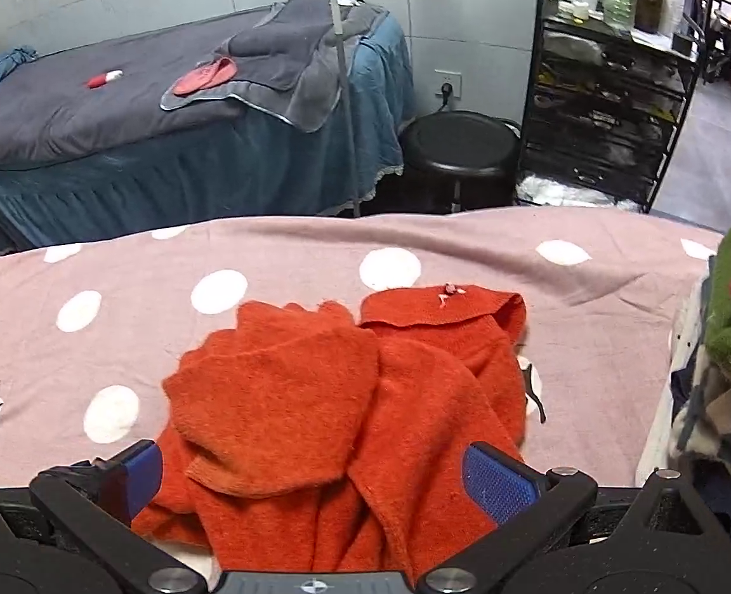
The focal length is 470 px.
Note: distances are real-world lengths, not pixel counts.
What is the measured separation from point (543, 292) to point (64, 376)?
53.1 cm

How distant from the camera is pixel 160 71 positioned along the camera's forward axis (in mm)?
932

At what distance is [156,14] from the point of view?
1.272 m

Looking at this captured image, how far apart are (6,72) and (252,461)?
1903 mm

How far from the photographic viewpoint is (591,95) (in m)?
0.847

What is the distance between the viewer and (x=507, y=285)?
46.4 cm

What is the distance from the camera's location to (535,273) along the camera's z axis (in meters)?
0.457

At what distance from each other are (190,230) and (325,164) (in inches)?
16.07

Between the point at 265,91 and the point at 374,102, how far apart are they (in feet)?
0.807

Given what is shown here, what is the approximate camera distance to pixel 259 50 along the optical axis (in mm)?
812

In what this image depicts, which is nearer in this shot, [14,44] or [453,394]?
[453,394]

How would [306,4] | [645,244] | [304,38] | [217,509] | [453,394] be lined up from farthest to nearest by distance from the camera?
[306,4]
[304,38]
[645,244]
[453,394]
[217,509]

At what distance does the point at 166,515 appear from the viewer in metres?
0.291

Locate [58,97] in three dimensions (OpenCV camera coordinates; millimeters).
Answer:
(-825, -572, 1007)

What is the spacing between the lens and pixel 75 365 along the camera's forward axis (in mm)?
459

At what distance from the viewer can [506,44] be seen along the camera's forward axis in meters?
1.217

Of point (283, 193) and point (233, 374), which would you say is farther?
point (283, 193)

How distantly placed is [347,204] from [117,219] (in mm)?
596

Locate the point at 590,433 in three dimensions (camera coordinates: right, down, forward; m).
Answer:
(0.193, 0.111, 0.352)

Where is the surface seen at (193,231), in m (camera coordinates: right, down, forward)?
(-0.229, -0.090, 0.597)

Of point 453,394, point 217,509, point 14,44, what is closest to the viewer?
point 217,509

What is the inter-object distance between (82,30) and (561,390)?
6.143 feet
